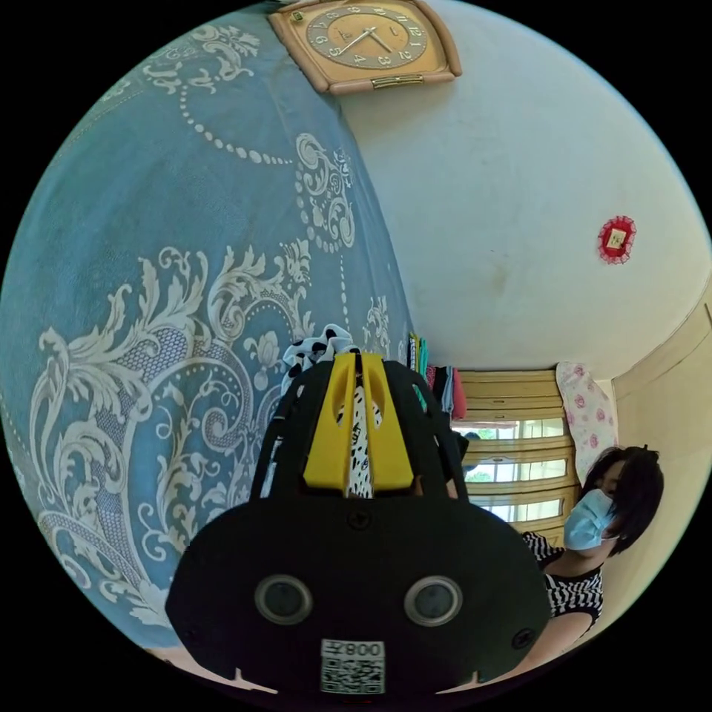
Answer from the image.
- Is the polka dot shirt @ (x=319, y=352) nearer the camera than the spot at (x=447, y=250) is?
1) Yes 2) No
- 1) Yes
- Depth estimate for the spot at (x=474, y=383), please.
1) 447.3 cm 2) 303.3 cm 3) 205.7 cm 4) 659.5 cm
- 3) 205.7 cm
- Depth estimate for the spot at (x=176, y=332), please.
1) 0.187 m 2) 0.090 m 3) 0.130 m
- 3) 0.130 m
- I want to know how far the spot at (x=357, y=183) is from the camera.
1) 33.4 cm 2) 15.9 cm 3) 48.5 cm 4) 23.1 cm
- 3) 48.5 cm
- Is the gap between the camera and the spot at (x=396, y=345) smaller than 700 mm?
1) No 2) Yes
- 1) No
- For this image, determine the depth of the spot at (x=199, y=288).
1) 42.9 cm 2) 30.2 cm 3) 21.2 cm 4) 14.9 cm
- 4) 14.9 cm
